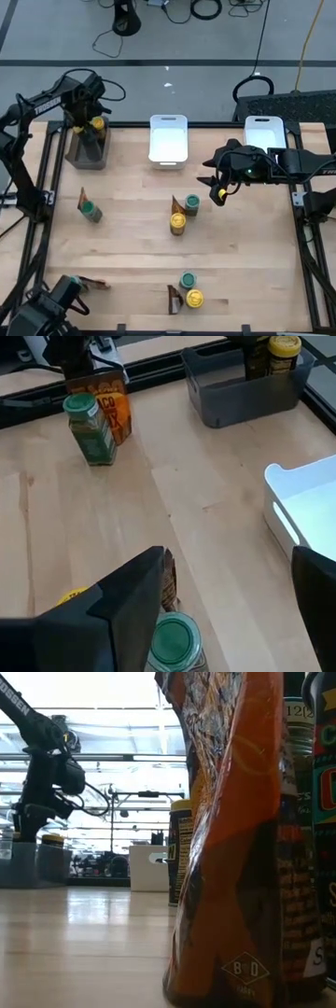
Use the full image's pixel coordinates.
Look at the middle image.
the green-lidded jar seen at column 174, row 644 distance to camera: 0.227 m
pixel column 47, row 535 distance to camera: 0.433 m
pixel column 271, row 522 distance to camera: 0.370 m
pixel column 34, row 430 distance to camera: 0.571 m
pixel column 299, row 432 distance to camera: 0.481 m
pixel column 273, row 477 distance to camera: 0.358 m
